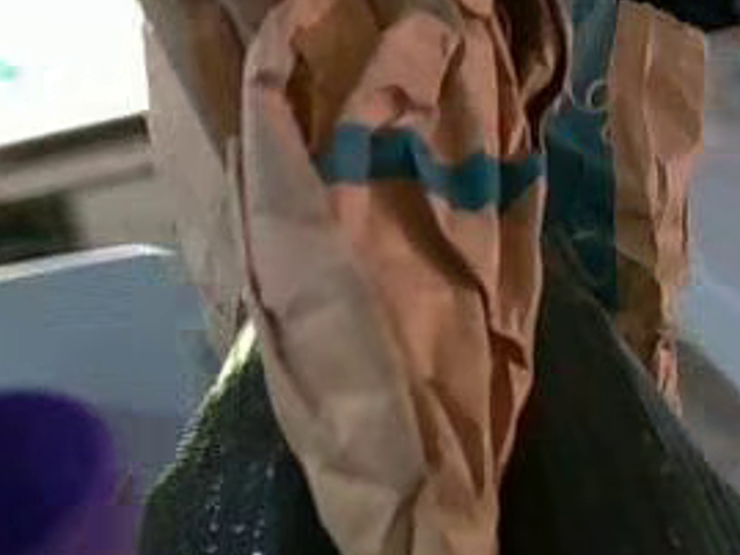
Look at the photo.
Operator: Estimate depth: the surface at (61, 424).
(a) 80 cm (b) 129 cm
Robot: a
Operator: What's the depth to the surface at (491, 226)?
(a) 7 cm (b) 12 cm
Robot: a
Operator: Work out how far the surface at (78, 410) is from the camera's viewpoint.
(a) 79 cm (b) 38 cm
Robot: a
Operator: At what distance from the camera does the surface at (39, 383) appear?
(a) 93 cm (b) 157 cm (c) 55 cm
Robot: a
